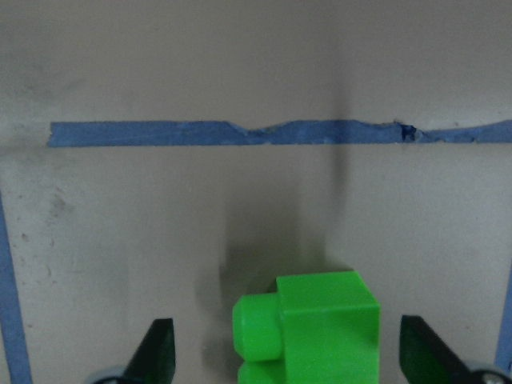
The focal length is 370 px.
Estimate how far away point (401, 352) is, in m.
0.14
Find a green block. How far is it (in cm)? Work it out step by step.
Location: (310, 332)
Endpoints: (233, 327), (378, 327)
Apparent size = 378 - 233 = 145 px
True size: about 5.8 cm
Distance = focal length * true size / apparent size = 370 * 5.8 / 145 = 14.8 cm
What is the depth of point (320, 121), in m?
0.16
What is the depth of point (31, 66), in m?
0.15
